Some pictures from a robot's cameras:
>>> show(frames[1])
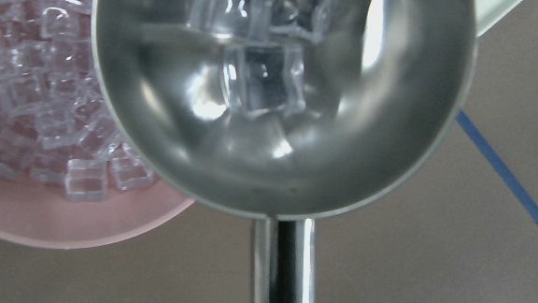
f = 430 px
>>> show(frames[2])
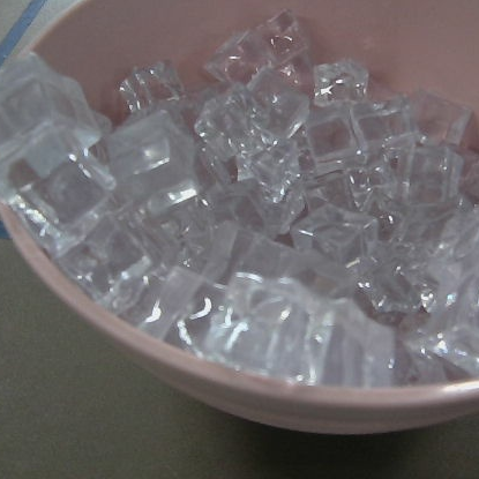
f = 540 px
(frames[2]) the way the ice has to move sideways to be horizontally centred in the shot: right.
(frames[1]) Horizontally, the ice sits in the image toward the left.
